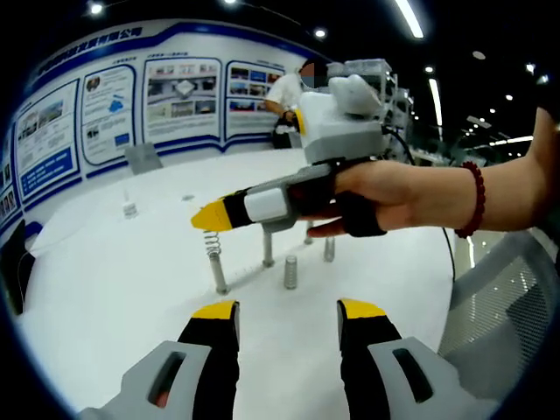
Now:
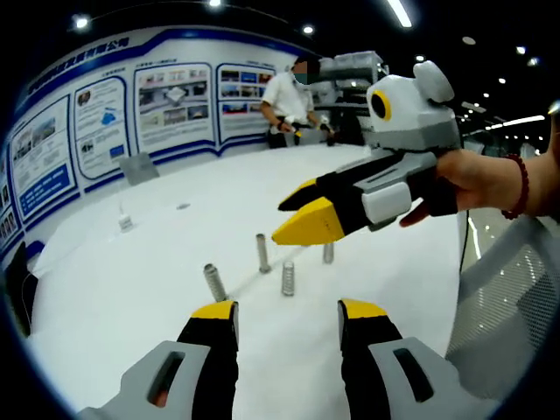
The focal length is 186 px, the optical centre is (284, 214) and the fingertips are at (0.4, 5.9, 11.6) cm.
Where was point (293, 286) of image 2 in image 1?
[295, 280]
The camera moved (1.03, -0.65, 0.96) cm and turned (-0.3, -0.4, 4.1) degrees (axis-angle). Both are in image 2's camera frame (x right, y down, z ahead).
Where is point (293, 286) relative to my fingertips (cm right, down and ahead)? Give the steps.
Match in image 1: (295, 280)
Lens distortion: small
Without the rotation = (295, 280) rotated by (0.3, 0.4, -4.1) degrees = (301, 278)
Shift in x = 301 − 293 = 8 px, too small to triangulate
Depth by eye ≈ 21.4 cm
Right of the camera ≈ 1.1 cm
Down from the camera ≈ 8.7 cm
From the fingertips = (right, down, depth) − fingertips = (1.1, 8.7, 21.4) − (0.4, 5.9, 11.6) = (0.7, 2.8, 9.8) cm
If I closed now, would that point be between the fingertips? no
